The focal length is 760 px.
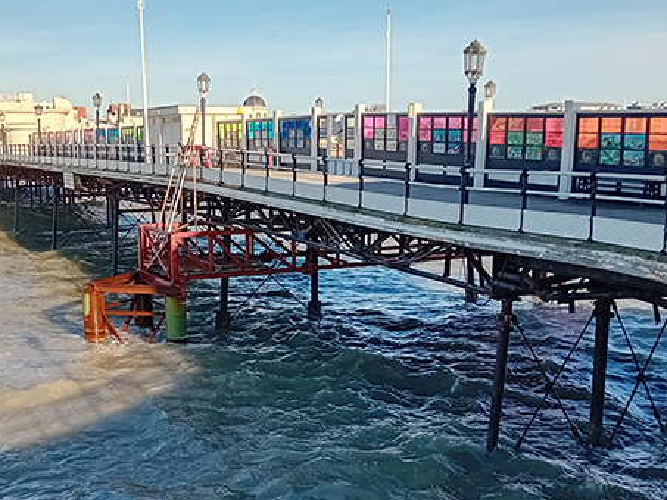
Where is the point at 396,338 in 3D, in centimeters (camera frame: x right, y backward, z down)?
(183, -2219, 260)

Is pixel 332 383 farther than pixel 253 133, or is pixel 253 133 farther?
pixel 253 133

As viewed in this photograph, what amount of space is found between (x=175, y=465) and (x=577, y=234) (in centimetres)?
787

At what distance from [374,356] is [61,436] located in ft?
28.1

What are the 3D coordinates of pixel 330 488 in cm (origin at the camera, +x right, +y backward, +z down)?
(-6, -1245, 396)

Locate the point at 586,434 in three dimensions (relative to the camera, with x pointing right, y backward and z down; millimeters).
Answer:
(4926, -15071, 3614)

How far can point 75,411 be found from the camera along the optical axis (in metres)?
15.8

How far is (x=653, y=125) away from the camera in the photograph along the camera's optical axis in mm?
18171

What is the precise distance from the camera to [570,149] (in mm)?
19629

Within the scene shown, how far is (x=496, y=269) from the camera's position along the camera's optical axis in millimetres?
13040

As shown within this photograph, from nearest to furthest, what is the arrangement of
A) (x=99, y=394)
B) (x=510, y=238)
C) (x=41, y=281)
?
(x=510, y=238) → (x=99, y=394) → (x=41, y=281)

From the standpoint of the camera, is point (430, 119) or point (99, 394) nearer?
point (99, 394)

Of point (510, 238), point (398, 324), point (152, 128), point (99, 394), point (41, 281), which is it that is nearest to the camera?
point (510, 238)

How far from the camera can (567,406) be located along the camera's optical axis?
55.7 feet

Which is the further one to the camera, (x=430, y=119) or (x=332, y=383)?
(x=430, y=119)

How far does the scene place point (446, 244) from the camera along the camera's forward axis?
14476mm

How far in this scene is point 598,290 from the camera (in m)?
12.3

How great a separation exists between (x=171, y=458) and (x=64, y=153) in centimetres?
3271

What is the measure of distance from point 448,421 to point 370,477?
3.20 metres

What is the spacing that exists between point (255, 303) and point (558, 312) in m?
10.2

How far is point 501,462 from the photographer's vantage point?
13.5 meters

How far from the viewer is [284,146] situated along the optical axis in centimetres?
3485

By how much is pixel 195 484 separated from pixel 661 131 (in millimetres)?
13116
